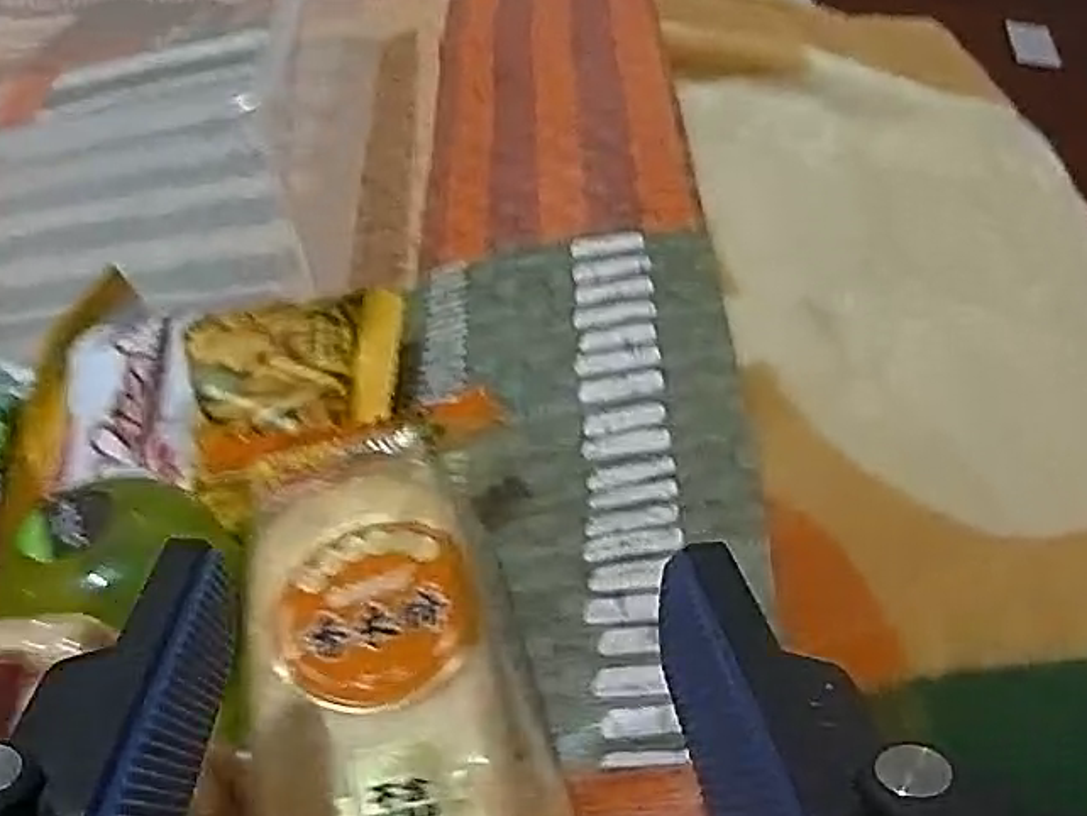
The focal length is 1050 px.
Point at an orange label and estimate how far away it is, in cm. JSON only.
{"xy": [380, 612], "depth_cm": 14.4}
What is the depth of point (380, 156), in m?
0.289
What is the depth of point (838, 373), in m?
0.195
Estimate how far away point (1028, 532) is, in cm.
16.0
